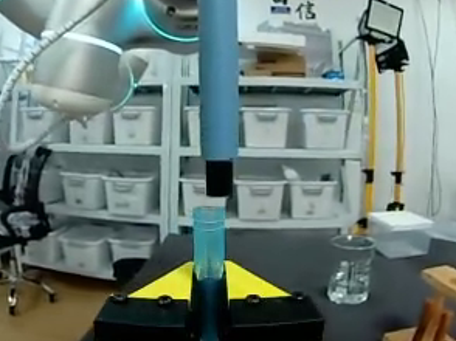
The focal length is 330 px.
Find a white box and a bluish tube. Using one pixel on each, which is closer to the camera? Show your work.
White box: at (264, 124), depth ≈ 188.0 cm
Bluish tube: at (210, 217), depth ≈ 10.8 cm
Depths: 10.8 < 188.0
Closer: bluish tube
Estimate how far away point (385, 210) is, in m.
2.237
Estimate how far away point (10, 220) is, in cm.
151.3
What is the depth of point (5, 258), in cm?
210.4
